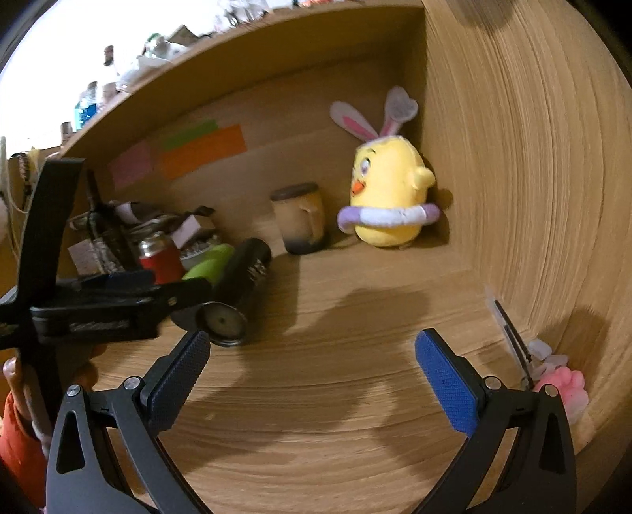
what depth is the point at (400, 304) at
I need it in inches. It's 10.2 inches away.
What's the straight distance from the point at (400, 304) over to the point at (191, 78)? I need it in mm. Roughly 421 millimeters.
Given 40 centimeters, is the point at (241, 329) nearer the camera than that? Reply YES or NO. YES
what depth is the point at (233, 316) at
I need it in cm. Looks like 24.5 centimeters.
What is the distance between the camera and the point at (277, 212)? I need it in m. 0.425 meters or so.
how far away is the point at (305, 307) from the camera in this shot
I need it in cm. Roughly 29.9 centimeters from the viewpoint.
